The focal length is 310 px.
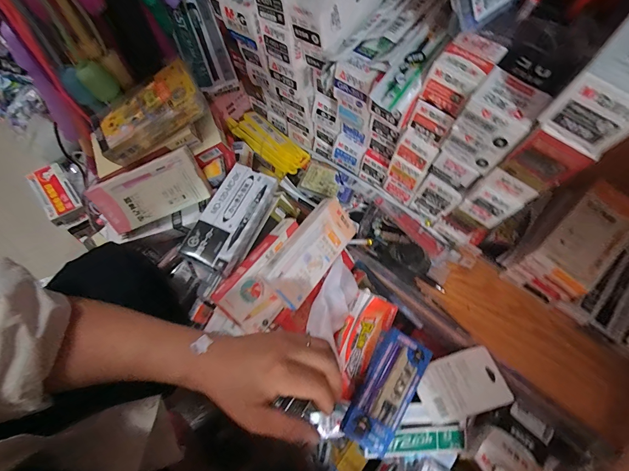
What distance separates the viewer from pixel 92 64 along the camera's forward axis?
14.59 inches

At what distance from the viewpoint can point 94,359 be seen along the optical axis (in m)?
0.27

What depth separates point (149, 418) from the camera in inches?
13.87

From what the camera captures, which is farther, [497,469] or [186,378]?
[497,469]

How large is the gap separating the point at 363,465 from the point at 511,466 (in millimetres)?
310

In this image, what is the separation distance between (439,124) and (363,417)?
1.259ft

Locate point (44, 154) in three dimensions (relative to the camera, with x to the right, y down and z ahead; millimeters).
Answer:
(-671, -201, 755)

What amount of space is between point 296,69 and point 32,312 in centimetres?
36.7

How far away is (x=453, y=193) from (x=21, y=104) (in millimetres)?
1066

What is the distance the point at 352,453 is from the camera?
636 millimetres

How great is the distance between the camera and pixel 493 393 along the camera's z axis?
0.43 m

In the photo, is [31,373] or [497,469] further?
[497,469]

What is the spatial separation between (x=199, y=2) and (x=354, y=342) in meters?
0.57

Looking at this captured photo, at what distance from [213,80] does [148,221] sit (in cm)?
23.6

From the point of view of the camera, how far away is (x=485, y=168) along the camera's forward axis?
320 mm

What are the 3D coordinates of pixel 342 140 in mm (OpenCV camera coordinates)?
(41, -141, 460)

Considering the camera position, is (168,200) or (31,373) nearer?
(31,373)

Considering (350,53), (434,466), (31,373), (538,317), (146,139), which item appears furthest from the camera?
(434,466)

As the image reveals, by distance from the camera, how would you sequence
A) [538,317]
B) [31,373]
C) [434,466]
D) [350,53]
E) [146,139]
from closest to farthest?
[31,373], [350,53], [146,139], [538,317], [434,466]

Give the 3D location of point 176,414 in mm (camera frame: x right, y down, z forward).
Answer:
(-309, 400, 692)

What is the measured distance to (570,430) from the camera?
1.406 feet

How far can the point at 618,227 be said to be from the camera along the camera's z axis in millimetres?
396

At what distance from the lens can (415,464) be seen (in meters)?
0.53
